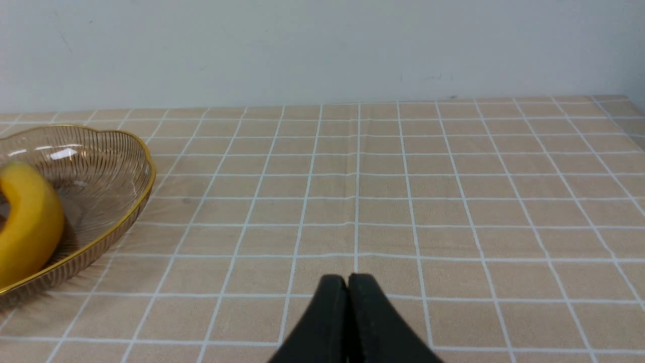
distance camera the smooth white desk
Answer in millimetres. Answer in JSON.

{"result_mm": null}

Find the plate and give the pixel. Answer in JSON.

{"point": [101, 152]}

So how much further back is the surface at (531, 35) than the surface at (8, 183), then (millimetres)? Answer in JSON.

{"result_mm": 193}

